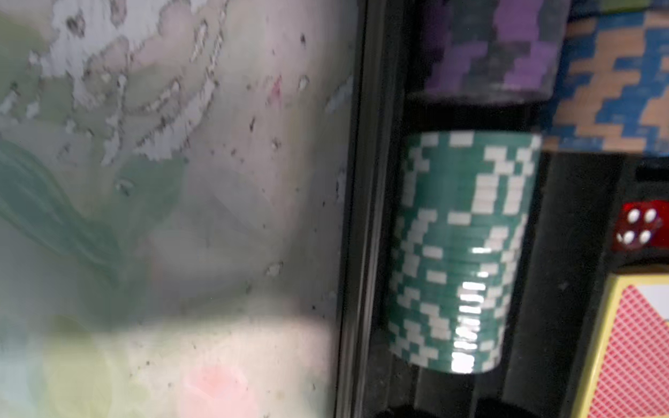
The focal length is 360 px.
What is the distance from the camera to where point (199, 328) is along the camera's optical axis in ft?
0.441

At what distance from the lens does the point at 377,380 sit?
0.147m

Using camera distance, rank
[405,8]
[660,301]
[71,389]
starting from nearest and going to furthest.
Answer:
1. [405,8]
2. [71,389]
3. [660,301]

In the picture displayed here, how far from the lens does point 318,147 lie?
13.4 centimetres

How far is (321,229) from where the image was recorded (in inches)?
5.53

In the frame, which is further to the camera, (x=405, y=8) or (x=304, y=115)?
(x=304, y=115)

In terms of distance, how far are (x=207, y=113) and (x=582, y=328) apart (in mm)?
162

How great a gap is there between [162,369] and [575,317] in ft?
0.545

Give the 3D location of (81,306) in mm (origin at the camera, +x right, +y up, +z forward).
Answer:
(-94, -34, 121)

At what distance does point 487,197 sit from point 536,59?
3.3 centimetres

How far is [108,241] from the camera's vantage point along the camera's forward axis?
0.120 metres

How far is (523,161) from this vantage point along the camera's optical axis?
0.102 meters

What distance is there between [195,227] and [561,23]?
0.121 meters

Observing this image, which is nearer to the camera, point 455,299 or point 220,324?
point 455,299

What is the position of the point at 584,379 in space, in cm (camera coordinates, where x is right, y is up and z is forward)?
(10.0, -6.5, 15.4)

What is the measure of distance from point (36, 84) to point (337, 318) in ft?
0.434

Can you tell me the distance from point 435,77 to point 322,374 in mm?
116

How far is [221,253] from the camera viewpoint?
0.432ft

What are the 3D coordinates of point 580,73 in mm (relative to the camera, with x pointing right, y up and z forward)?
(68, 35, 111)

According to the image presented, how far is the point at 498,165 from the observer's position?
0.100 m

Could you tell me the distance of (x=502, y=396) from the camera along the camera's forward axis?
16.4 centimetres

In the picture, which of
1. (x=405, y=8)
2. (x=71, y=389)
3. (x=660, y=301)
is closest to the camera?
(x=405, y=8)
